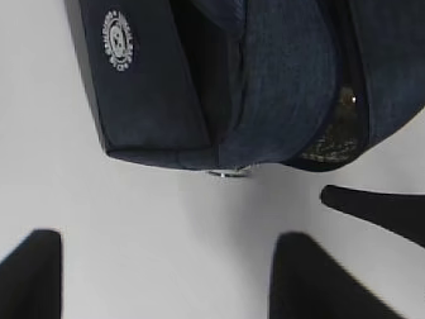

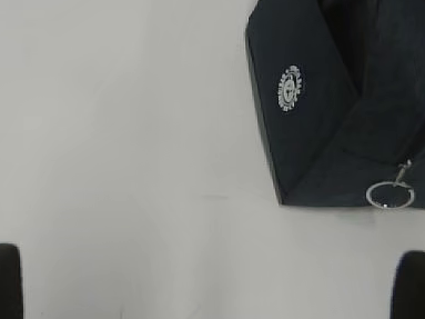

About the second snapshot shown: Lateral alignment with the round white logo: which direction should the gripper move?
right

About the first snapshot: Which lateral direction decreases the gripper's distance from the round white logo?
left

